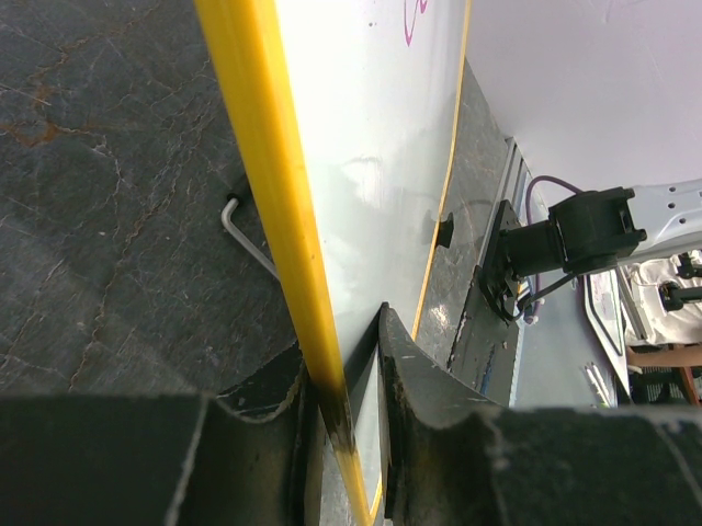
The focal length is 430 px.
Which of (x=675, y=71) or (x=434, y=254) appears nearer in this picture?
(x=434, y=254)

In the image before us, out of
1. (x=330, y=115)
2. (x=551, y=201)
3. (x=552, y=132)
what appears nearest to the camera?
(x=330, y=115)

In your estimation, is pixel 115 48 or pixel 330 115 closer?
pixel 330 115

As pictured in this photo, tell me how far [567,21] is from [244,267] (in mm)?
641

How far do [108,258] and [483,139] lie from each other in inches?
22.32

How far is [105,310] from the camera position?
0.579 ft

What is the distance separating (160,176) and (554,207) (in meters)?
0.44

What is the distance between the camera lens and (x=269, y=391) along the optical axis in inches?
3.04

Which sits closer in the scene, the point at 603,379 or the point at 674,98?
the point at 674,98

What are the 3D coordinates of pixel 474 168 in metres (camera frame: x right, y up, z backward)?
(0.155, 0.128, -0.572)

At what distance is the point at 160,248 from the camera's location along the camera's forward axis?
0.20 meters

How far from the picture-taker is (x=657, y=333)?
145.8 cm

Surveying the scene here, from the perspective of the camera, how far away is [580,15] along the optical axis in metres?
0.61

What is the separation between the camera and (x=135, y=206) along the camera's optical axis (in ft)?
0.65

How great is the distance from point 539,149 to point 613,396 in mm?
541

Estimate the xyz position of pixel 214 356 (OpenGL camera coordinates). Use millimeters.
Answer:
(-70, -45, -210)

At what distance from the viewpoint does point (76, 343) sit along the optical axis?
6.50 inches

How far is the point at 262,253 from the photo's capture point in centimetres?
25.0

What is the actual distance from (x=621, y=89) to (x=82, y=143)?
735 millimetres

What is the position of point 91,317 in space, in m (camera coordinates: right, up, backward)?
(-0.107, -0.021, -0.172)

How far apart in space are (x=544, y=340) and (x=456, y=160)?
0.29 m

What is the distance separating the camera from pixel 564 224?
0.49m

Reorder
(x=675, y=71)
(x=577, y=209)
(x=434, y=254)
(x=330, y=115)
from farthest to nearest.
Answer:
(x=675, y=71)
(x=577, y=209)
(x=434, y=254)
(x=330, y=115)
